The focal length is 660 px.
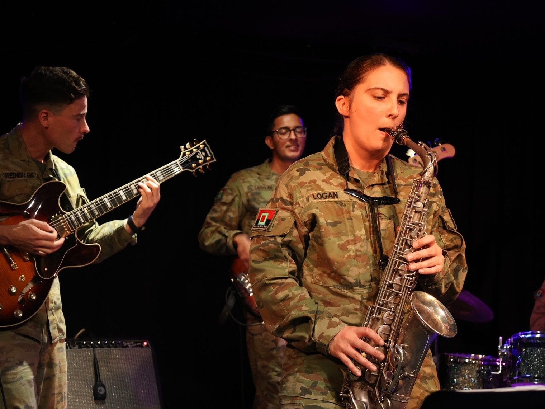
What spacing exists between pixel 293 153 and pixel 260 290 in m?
3.20

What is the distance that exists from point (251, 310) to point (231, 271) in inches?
21.3

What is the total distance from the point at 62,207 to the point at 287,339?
1943 millimetres

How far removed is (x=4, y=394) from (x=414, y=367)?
6.59ft

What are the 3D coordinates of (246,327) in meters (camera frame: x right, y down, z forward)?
(-0.24, 1.13, 6.09)

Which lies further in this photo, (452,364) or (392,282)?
(452,364)

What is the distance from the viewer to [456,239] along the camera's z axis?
2911mm

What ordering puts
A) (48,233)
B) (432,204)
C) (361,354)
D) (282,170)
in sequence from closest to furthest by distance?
(361,354), (432,204), (48,233), (282,170)

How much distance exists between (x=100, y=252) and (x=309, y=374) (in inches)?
76.0

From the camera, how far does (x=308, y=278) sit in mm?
2735

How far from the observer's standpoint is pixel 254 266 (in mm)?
2677

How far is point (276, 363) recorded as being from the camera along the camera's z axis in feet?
16.4

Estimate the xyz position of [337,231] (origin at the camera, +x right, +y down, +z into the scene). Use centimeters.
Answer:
(27, 11, 271)

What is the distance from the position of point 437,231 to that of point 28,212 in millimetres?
2221

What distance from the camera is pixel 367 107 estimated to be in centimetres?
286

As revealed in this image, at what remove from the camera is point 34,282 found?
3.59 m

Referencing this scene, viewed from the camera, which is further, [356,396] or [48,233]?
[48,233]

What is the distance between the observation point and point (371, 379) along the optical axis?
2541 mm

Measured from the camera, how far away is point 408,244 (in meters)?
2.71

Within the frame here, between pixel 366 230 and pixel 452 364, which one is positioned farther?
pixel 452 364

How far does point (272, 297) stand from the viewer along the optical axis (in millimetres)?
2586

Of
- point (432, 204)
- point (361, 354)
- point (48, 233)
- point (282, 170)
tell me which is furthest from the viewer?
point (282, 170)

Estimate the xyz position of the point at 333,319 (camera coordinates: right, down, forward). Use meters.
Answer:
(0.23, 0.43, 2.50)
